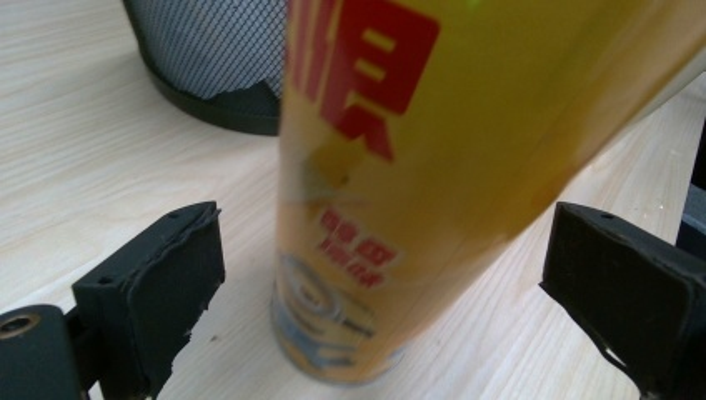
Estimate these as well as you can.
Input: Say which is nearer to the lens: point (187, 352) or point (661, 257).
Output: The nearer one is point (661, 257).
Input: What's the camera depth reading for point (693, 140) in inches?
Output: The depth is 13.0 in.
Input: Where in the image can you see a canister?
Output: (433, 167)
